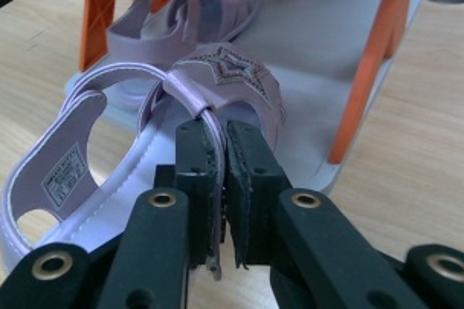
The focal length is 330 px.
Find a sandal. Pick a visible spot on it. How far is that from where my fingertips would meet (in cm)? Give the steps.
Where the fingertips would meet: at (213, 144), depth ≈ 11.2 cm
Sandal: at (217, 86), depth ≈ 13.2 cm
Forward = object depth - fingertip depth = 13.2 - 11.2 = 2.0 cm
Right of the fingertips ≈ 0.3 cm
Down from the fingertips ≈ -2.2 cm
Distance = √(forward² + right² + down²) = √(2.0² + 0.3² + (-2.2)²) = 3.0 cm
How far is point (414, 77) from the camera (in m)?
0.239
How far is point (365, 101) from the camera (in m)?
0.182
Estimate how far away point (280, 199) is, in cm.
7.0
